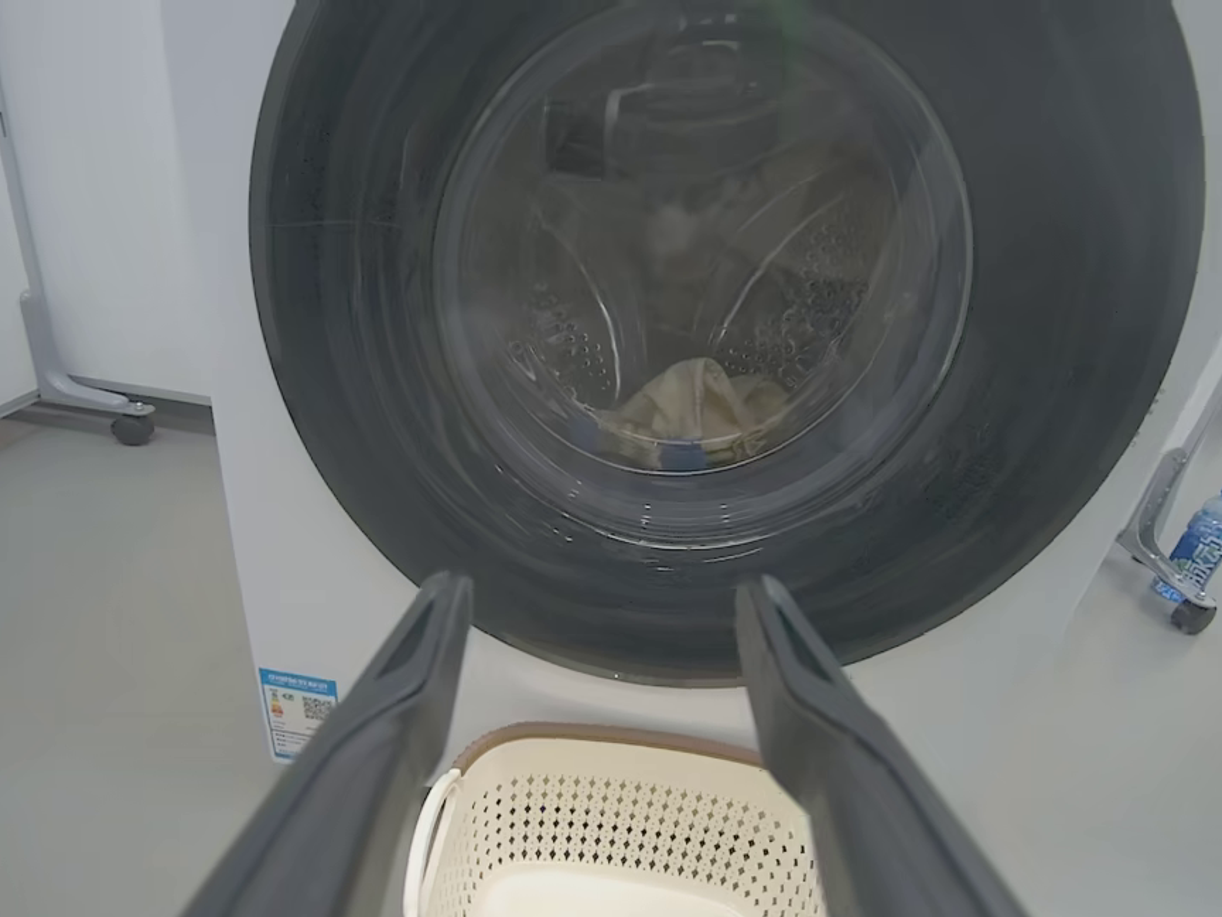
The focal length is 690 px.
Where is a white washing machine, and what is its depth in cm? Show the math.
Position in the image: (717, 292)
Edge pixels: (215, 399), (1184, 399)
Size in pixels = 1184 - 215 = 969 px
Actual size ≈ 57.6 cm
Distance from the camera = focal length × actual size / size in pixels = 690 × 57.6 / 969 = 41.0 cm
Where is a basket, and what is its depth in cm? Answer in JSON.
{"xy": [610, 861], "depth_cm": 56.5}
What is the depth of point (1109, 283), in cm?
33.1
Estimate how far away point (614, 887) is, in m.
0.558
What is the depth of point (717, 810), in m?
0.543
